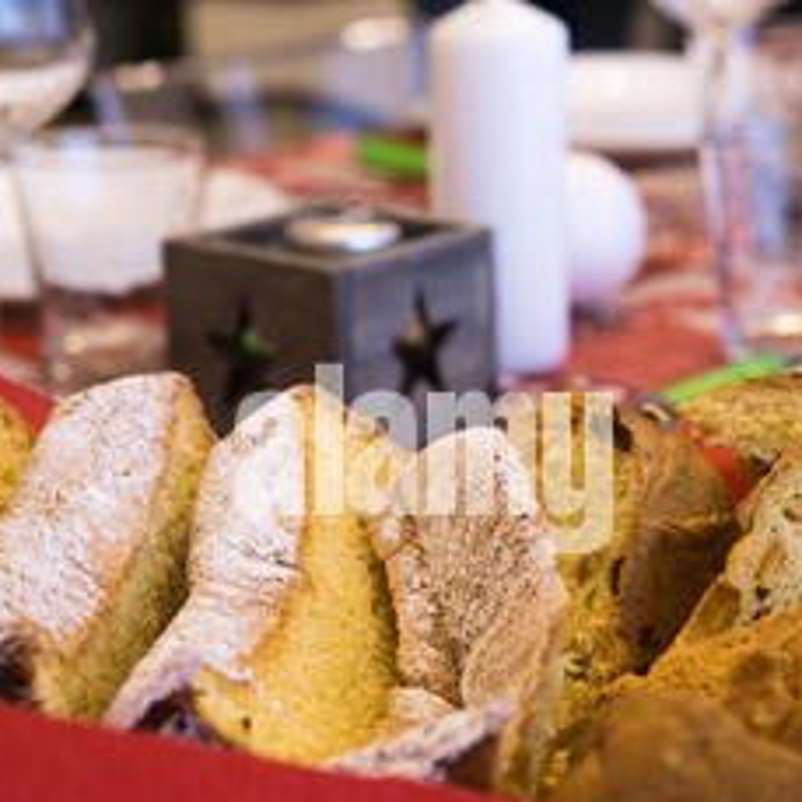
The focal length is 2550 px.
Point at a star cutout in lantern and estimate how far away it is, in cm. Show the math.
Location: (243, 358)
Opposite edges: (243, 306), (243, 397)
Size in the image = 397 - 306 = 91 px
Physical size: about 3.6 cm
Depth = focal length * physical size / size in the image = 2550 * 3.6 / 91 = 100.9 cm
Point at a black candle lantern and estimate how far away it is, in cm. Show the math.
Location: (334, 306)
Opposite edges: (169, 309), (492, 302)
Size in the image = sqrt((492 - 169)^2 + (309 - 302)^2) = 323 px
Physical size: about 12.7 cm
Depth = focal length * physical size / size in the image = 2550 * 12.7 / 323 = 100.3 cm
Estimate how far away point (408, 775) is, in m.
0.636
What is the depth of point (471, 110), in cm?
110.2
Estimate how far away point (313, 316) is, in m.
0.984
